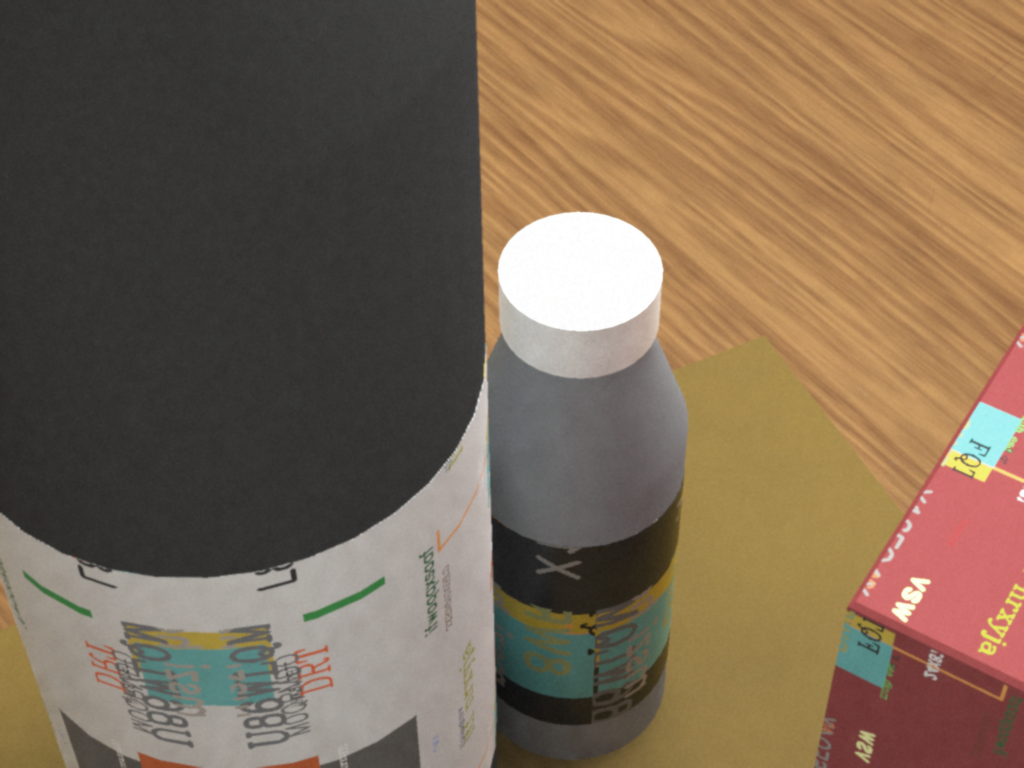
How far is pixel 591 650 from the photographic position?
0.422 m

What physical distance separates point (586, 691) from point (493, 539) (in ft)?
0.164

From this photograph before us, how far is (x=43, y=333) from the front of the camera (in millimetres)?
262

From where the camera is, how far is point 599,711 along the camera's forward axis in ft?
1.448

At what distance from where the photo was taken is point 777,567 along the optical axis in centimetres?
49.0

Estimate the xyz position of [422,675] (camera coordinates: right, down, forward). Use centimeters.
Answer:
(-1.5, 5.0, 34.7)

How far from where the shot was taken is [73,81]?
0.776ft

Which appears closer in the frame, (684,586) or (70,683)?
(70,683)

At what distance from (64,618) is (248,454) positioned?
2.35 inches

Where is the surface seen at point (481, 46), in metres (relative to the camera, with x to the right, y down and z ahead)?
(-0.024, -0.262, 1.554)

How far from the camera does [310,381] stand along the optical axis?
27.5 centimetres

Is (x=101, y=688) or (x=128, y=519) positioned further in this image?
(x=101, y=688)

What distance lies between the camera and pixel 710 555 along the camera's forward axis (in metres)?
0.493

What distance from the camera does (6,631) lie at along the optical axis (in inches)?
18.90

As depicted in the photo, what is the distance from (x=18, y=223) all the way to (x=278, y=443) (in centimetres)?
5.3

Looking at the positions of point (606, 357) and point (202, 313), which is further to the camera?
point (606, 357)

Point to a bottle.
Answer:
[582,487]

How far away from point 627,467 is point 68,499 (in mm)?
125
